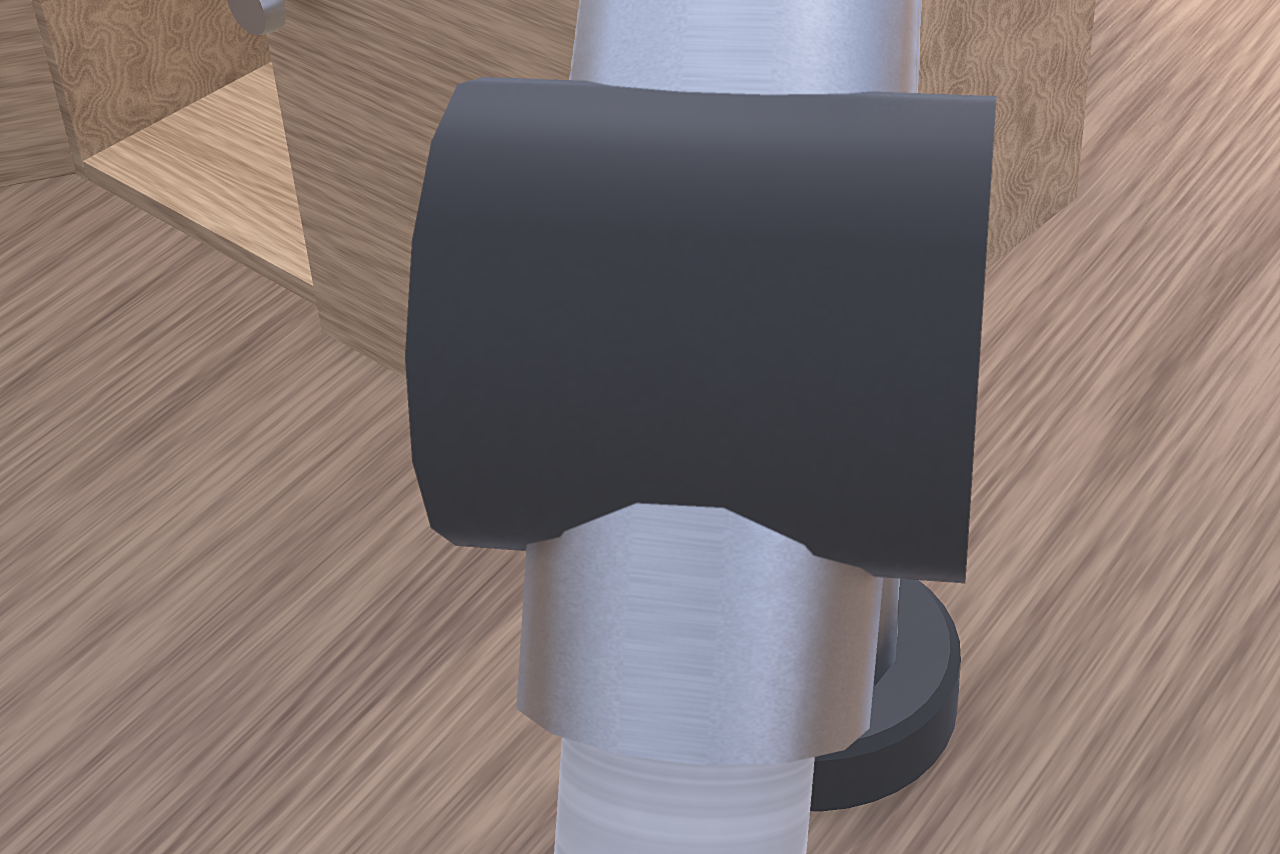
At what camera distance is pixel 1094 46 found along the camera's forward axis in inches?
45.83

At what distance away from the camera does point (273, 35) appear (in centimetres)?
88.6

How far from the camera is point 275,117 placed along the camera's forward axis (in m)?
1.13

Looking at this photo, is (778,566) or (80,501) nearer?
(778,566)

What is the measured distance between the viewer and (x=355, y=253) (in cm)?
93.2

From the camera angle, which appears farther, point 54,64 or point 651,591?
point 54,64

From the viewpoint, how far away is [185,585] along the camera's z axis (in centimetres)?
86.2

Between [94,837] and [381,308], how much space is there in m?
0.28

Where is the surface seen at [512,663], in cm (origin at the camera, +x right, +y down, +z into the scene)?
(-5.0, 9.3, 81.8)

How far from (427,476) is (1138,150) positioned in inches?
31.64

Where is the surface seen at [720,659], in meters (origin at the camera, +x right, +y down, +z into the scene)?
(0.013, 0.039, 0.346)

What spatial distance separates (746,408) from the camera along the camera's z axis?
12.96 inches

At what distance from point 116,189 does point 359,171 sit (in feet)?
0.83

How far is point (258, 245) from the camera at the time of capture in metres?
1.03

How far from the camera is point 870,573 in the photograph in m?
0.36

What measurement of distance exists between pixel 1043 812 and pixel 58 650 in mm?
391

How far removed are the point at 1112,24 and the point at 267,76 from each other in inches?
18.76

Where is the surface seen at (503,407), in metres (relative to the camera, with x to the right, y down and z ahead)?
(-0.022, -0.003, 0.336)

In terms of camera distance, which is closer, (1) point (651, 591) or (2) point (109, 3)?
(1) point (651, 591)

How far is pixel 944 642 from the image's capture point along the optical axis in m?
0.77

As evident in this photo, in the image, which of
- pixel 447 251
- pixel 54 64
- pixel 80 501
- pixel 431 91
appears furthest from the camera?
pixel 54 64

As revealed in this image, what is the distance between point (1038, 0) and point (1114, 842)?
39.4 centimetres

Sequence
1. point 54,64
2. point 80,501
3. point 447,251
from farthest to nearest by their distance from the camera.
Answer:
point 54,64 → point 80,501 → point 447,251
